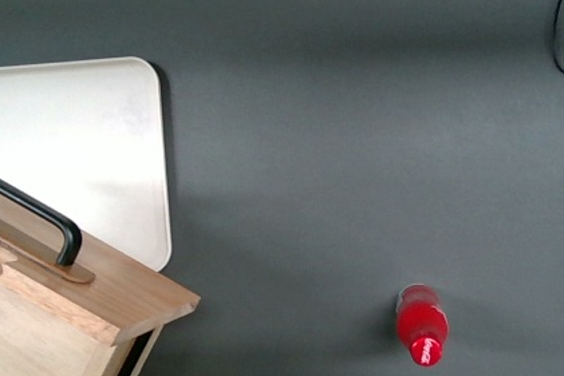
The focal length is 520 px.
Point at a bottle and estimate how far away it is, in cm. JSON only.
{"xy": [421, 321], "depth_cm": 48.5}
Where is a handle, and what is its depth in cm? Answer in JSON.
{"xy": [73, 238], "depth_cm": 38.0}
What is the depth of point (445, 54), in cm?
60.7
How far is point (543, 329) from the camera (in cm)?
62.4
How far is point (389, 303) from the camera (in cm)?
63.5
